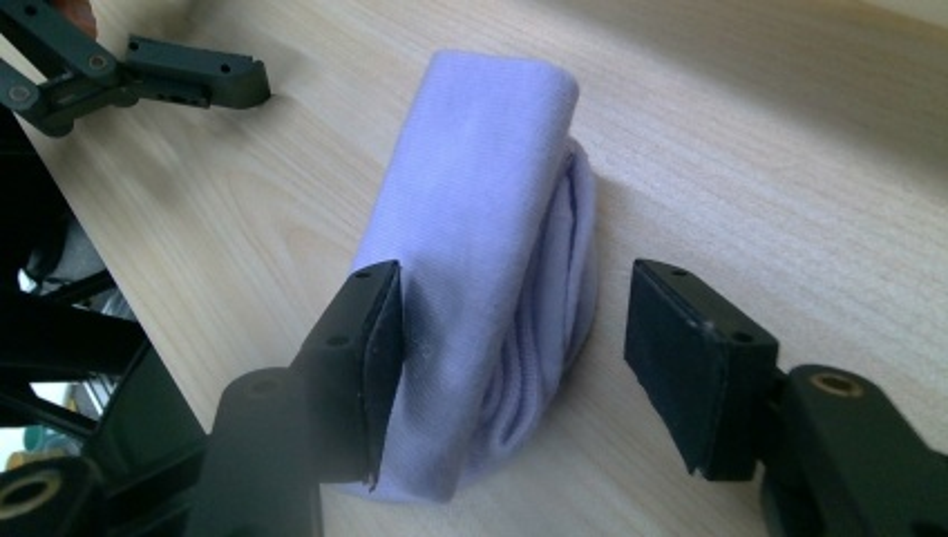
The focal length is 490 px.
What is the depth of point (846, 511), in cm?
4.8
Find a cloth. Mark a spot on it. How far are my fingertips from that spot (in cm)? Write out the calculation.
Where the fingertips would meet: pixel (511, 296), depth ≈ 11.2 cm
Cloth: pixel (486, 206), depth ≈ 10.1 cm
Ahead = object depth - fingertip depth = 10.1 - 11.2 = -1.1 cm
Right of the fingertips ≈ -0.6 cm
Down from the fingertips ≈ -1.9 cm
Straight-line distance = √(ahead² + right² + down²) = √((-1.1)² + (-0.6)² + (-1.9)²) = 2.3 cm
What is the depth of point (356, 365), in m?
0.07
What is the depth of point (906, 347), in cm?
8.7
